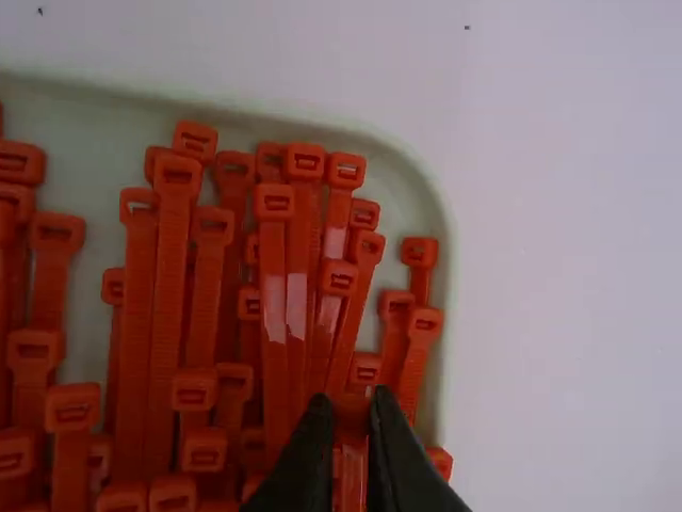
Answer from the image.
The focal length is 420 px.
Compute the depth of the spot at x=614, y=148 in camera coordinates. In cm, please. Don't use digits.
fifteen centimetres
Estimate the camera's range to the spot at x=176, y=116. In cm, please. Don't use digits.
ten centimetres
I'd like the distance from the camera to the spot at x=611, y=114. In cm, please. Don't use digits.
fifteen centimetres
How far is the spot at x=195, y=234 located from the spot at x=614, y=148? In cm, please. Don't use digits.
fifteen centimetres
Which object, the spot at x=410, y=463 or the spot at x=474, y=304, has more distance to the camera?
the spot at x=474, y=304
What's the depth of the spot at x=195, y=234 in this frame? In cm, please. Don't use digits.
ten centimetres
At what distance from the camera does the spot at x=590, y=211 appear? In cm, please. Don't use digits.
fifteen centimetres
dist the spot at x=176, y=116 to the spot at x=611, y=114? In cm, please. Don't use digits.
fifteen centimetres
